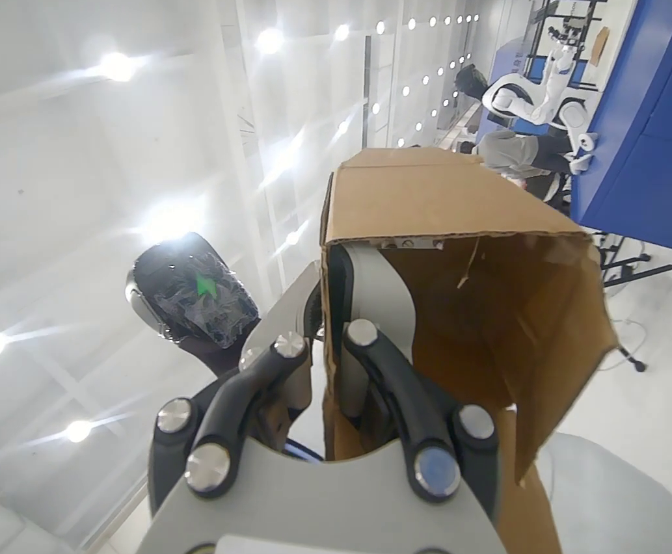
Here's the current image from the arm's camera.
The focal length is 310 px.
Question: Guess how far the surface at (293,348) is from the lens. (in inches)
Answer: 3

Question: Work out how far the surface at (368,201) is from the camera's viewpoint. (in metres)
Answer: 0.13

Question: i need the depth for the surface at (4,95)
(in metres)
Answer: 1.83

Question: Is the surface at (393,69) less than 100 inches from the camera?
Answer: No

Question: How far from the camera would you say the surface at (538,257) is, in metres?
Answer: 0.13

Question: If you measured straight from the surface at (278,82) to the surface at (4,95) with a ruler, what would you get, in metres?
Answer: 2.84

